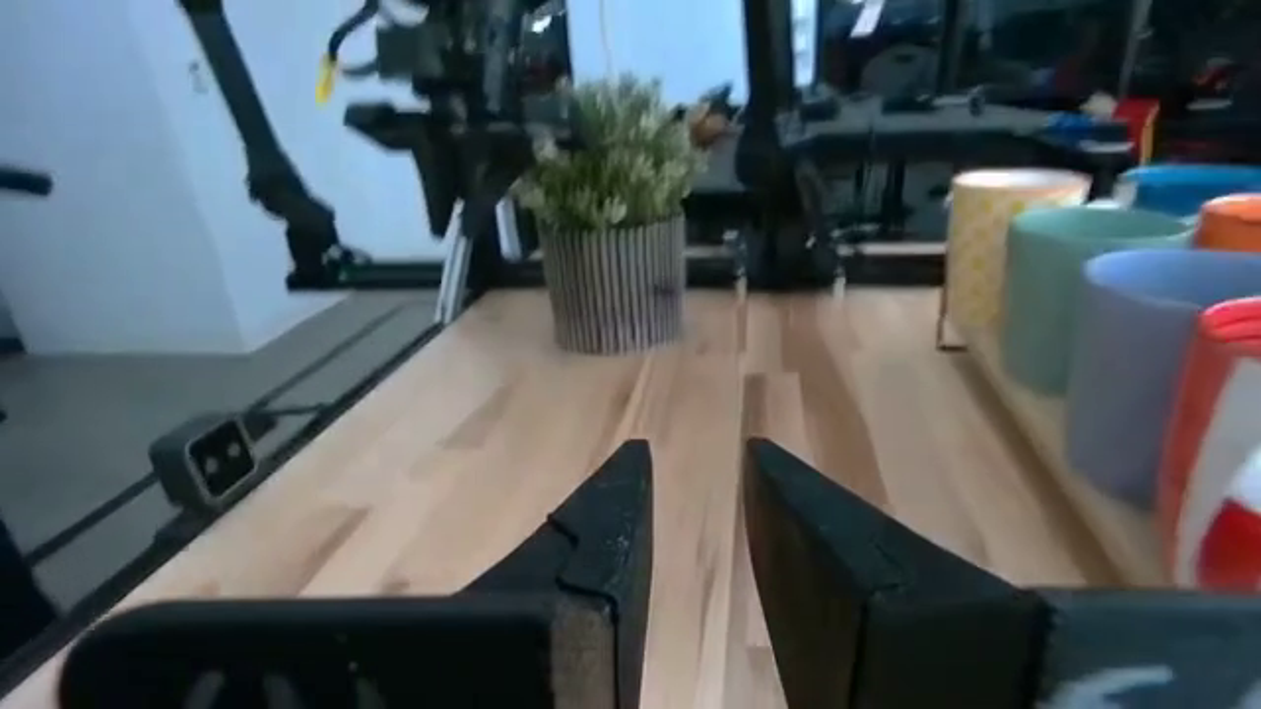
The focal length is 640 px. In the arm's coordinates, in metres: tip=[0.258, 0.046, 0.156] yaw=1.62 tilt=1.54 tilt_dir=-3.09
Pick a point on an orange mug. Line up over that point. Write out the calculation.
Orange mug: at (1228, 233)
Spot straight below the gripper: below the picture
Error right in the picture ≈ 0.287 m
Error up in the picture ≈ 0.228 m
Picture right, in the arm's axes = (cos(yaw), sin(yaw)) = (cos(1.62), sin(1.62)) = (-0.049, 0.999)
Picture up, in the arm's axes = (-sin(yaw), cos(yaw)) = (-0.999, -0.049)
Move = error right × picture right + error up × picture up = 0.287 × (-0.049, 0.999) + 0.228 × (-0.999, -0.049) = (-0.242, 0.276) m
New position = tip + move = (0.258, 0.046) + (-0.242, 0.276) = (0.016, 0.322) m
Distance to move = √((-0.242)² + 0.276²) = 0.367 m
Lined up to begin with (within 0.02 m)? 0.367 ≥ 0.02, so no
